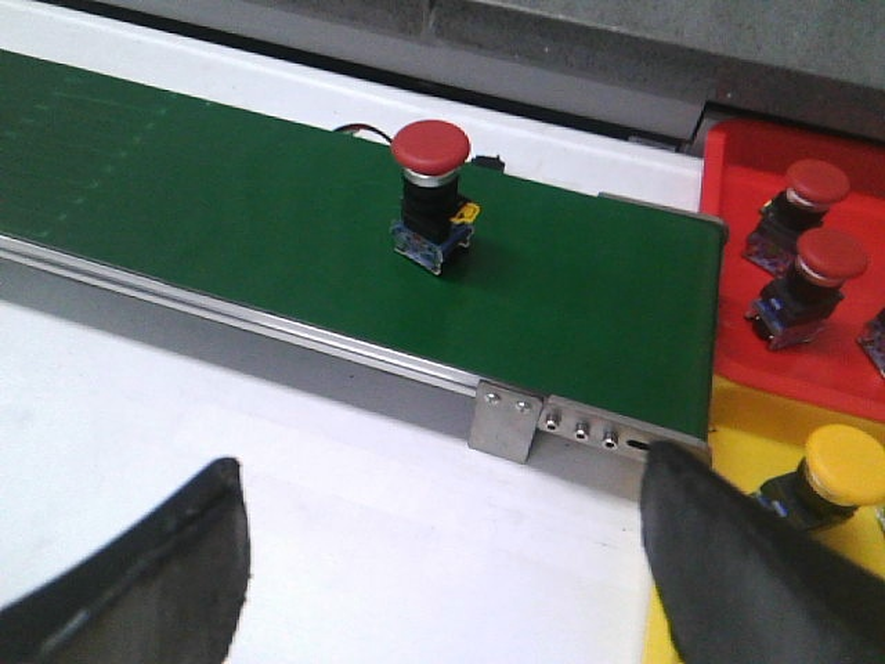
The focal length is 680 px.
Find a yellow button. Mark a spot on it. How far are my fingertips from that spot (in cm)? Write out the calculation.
Where the fingertips would meet: pixel (455, 502), depth ≈ 11.7 cm
Yellow button: pixel (844, 457), depth ≈ 30.4 cm
Forward = object depth - fingertip depth = 30.4 - 11.7 = 18.7 cm
Right of the fingertips ≈ 17.7 cm
Down from the fingertips ≈ 3.1 cm
Straight-line distance = √(forward² + right² + down²) = √(18.7² + 17.7² + 3.1²) = 25.9 cm
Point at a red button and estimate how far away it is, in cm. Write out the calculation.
Pixel: (429, 145)
Edges: (392, 148), (469, 148)
Size in the image = 469 - 392 = 77 px
Actual size ≈ 3.7 cm
Distance from the camera = focal length · actual size / size in the image = 680 · 3.7 / 77 = 32.7 cm
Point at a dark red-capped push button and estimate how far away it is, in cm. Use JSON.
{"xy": [831, 252], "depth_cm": 38.3}
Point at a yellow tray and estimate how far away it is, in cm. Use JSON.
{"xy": [761, 432], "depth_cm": 39.4}
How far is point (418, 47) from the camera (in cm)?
56.7
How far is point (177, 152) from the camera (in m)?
0.42
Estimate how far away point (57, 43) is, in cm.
60.8
